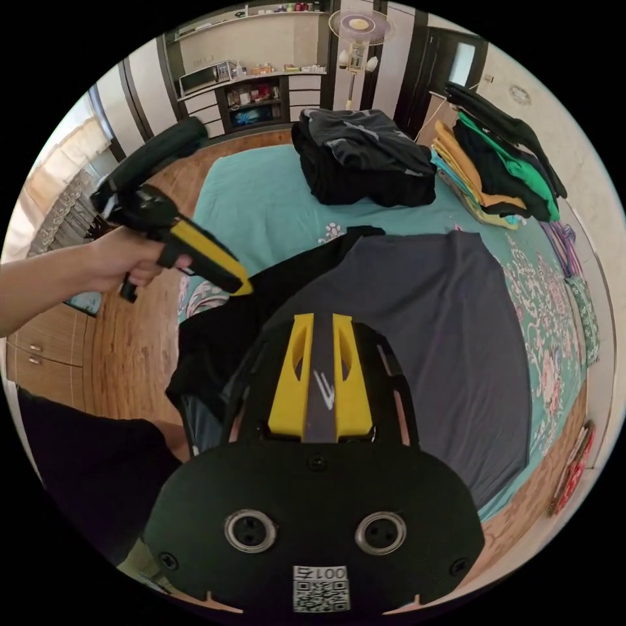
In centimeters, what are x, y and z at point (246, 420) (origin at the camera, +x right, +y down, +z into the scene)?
(-2.5, 3.8, 6.1)

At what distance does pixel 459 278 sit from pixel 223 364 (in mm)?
476

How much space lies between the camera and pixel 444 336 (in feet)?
0.951

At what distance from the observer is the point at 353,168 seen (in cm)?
28.6

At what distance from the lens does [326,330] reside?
267 mm

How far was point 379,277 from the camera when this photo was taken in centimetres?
29.7

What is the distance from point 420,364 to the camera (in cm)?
27.6

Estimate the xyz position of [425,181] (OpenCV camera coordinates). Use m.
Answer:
(0.279, -0.347, 0.331)

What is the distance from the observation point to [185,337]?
246mm

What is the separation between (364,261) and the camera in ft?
0.987

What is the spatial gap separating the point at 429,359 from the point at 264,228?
0.391m

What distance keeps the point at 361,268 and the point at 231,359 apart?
252 mm

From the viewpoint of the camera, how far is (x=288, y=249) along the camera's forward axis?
322 mm

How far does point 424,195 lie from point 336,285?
0.377m

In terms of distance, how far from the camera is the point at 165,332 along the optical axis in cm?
100.6

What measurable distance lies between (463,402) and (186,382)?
0.483 metres

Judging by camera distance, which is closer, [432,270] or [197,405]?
[197,405]

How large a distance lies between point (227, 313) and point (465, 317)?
43.6cm

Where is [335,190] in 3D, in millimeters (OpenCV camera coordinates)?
(45, -278, 334)

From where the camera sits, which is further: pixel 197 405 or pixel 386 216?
pixel 386 216
